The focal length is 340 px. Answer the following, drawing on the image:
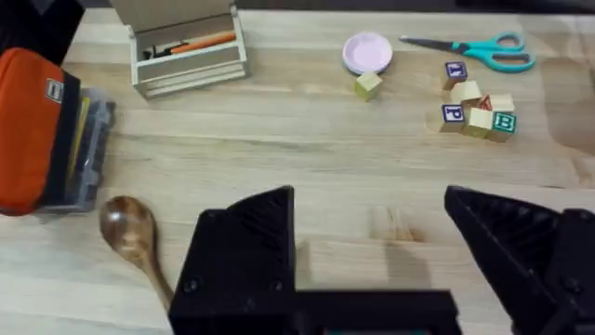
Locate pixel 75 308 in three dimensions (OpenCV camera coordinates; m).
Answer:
(-0.286, 0.179, 0.441)

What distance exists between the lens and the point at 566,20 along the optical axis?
57.7cm

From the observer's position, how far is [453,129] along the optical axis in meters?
0.498

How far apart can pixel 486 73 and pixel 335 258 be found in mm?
385

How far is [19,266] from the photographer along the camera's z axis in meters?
0.468

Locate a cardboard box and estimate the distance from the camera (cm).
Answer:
(186, 51), 58.8 cm

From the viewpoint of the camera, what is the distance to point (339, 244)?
0.451 m

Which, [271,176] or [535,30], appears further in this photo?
[535,30]

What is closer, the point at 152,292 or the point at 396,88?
the point at 152,292

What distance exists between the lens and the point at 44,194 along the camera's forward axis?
0.437 meters

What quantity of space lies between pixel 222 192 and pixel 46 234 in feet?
0.851

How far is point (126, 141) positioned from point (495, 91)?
1.924 feet

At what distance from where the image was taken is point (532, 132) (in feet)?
1.630

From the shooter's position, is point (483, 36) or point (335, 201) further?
point (483, 36)

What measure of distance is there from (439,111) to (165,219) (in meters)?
0.439

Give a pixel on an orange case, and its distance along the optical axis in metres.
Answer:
(33, 130), 0.435 metres

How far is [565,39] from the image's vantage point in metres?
0.561

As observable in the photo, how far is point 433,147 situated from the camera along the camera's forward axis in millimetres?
498

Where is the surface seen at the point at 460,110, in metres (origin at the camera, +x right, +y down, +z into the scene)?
(0.237, -0.087, 0.484)
